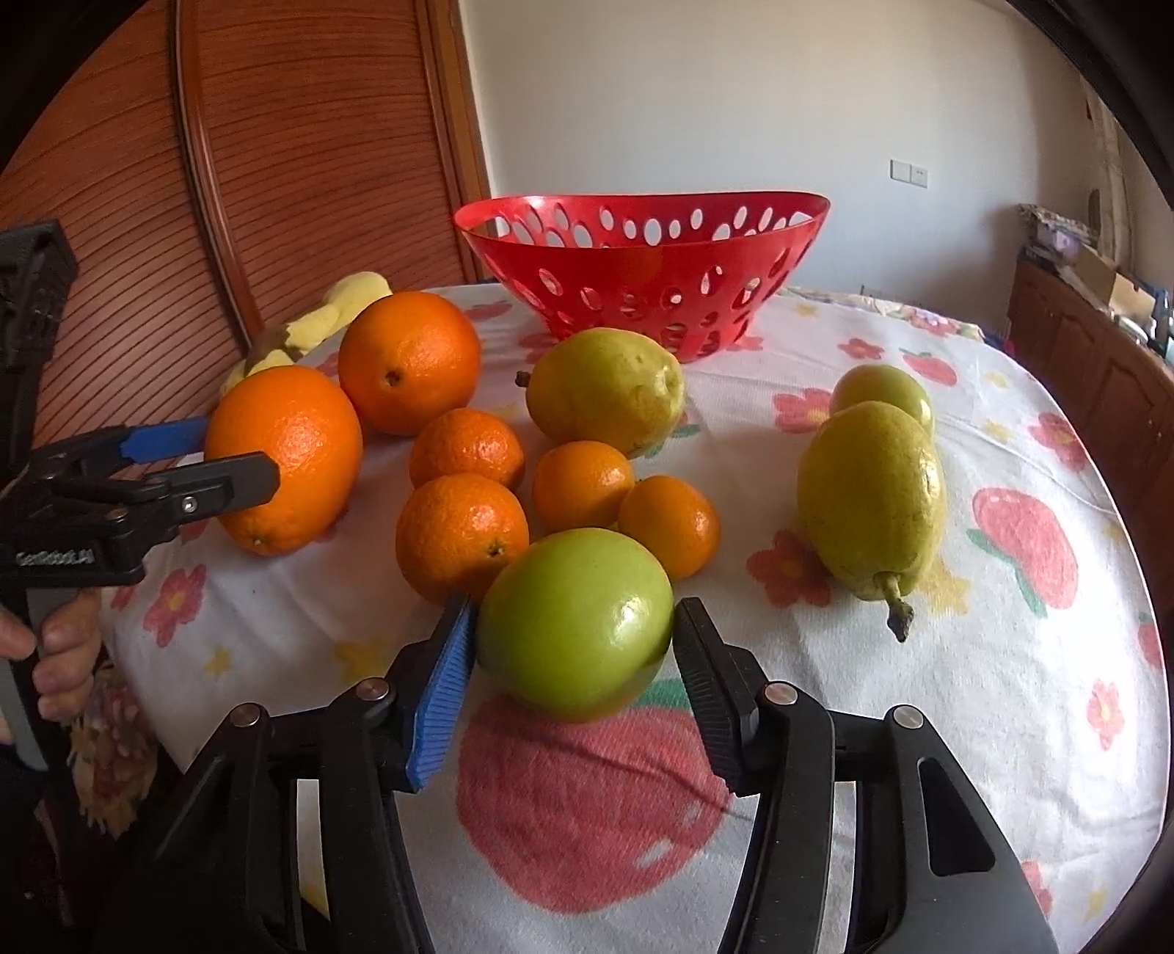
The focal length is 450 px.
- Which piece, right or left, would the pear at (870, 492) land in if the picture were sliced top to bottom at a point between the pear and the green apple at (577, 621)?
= right
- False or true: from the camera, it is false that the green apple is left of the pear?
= false
